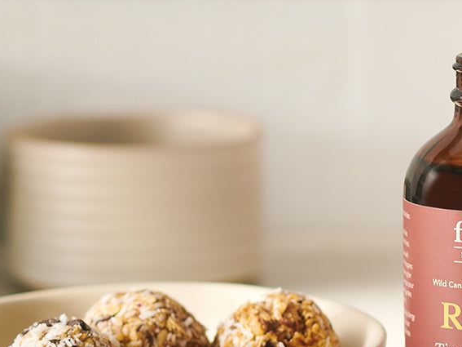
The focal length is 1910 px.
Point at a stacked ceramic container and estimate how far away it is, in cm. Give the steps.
Position in the image: (134, 197)
Edges: (10, 206), (258, 190)
Size in pixels = √((258 − 10)² + (206 − 190)²) = 249 px
True size ≈ 8.9 cm
Distance = focal length × true size ÷ size in pixels = 1910 × 8.9 ÷ 249 = 68.3 cm
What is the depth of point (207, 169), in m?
0.683
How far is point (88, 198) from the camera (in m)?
0.679
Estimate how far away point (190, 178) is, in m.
0.681
